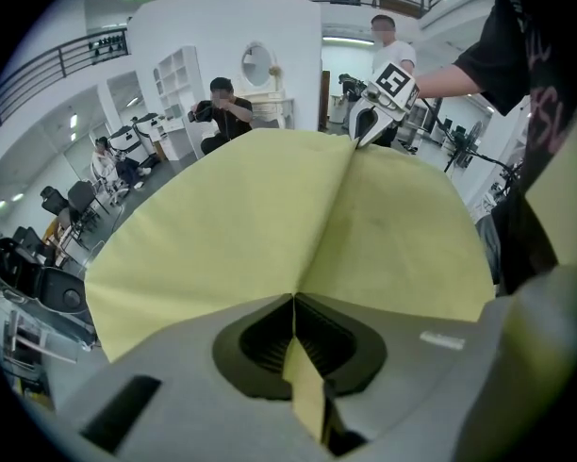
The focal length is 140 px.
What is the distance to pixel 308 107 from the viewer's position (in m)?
1.55

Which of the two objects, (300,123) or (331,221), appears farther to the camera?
(300,123)

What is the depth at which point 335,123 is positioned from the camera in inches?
125.39

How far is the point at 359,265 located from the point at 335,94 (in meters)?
4.62

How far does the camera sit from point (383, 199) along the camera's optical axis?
203 millimetres

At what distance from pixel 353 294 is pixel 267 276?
9.1 centimetres

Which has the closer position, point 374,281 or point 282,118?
point 374,281

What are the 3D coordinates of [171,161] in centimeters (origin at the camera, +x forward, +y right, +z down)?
(220.9, -236.4, -136.9)

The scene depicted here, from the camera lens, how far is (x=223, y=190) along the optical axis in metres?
0.25

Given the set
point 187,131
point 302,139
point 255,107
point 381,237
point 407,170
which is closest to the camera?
point 381,237

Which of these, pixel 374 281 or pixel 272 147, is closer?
pixel 374 281

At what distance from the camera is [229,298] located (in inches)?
5.39

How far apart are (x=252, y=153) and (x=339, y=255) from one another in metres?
0.32

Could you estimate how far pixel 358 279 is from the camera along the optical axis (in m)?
0.14

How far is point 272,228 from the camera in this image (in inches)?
6.87

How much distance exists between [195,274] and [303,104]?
7.464 feet

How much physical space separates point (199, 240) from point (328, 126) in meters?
3.93

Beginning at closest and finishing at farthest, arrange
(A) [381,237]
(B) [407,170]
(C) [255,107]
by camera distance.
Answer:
(A) [381,237]
(B) [407,170]
(C) [255,107]

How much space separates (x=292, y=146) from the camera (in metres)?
0.33

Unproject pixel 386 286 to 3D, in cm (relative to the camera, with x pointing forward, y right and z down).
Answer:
(13.5, 10.7, 6.2)

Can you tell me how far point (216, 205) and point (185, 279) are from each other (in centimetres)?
11.6

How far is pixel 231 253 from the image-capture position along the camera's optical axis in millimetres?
158

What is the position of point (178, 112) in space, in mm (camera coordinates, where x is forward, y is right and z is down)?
(1790, -2084, -2206)
